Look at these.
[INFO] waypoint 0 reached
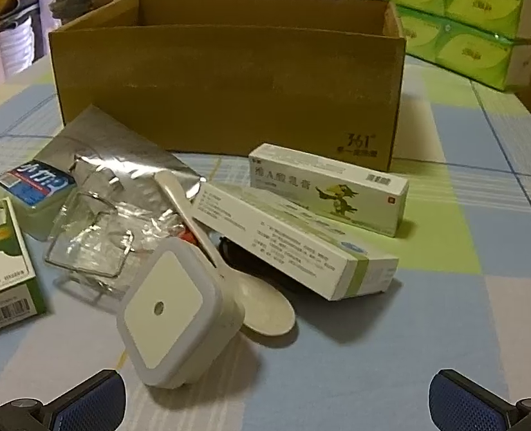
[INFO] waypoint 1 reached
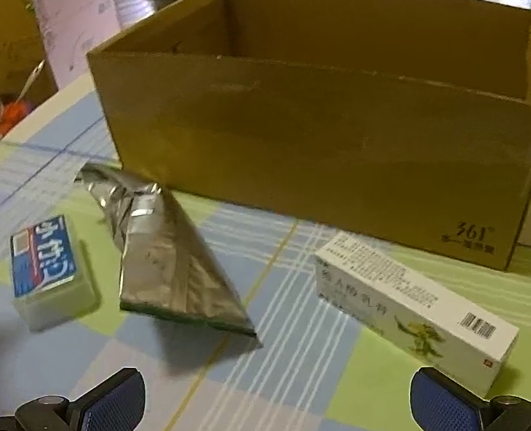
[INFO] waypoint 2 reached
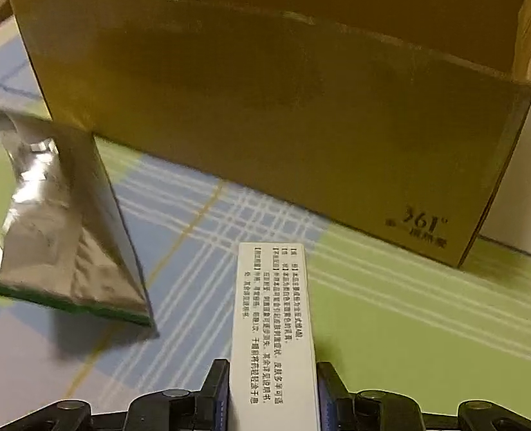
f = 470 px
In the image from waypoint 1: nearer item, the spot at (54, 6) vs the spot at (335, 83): spot at (335, 83)
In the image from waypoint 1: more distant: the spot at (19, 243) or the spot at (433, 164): spot at (19, 243)
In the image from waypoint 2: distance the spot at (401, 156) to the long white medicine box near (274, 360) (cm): 14.1
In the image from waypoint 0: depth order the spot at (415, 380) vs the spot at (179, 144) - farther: spot at (179, 144)
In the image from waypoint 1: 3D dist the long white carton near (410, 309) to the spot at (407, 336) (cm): 2.2
